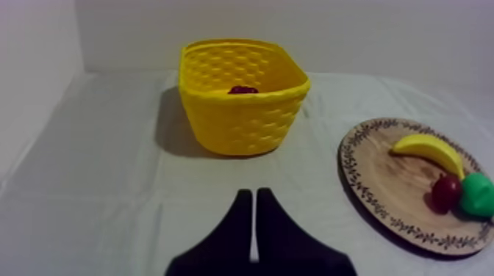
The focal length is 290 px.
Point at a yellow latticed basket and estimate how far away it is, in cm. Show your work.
Location: (242, 121)
Edges: (181, 97), (304, 97)
Span in the image = 304 − 181 = 123 px
Physical span ≈ 17.1 cm
Distance from the camera = focal length × physical span ÷ span in the image = 290 × 17.1 ÷ 123 = 40.3 cm
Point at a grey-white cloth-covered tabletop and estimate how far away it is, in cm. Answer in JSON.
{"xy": [110, 183], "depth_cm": 37.1}
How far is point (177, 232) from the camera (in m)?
0.32
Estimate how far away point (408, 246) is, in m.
0.31
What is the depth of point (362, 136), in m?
0.49
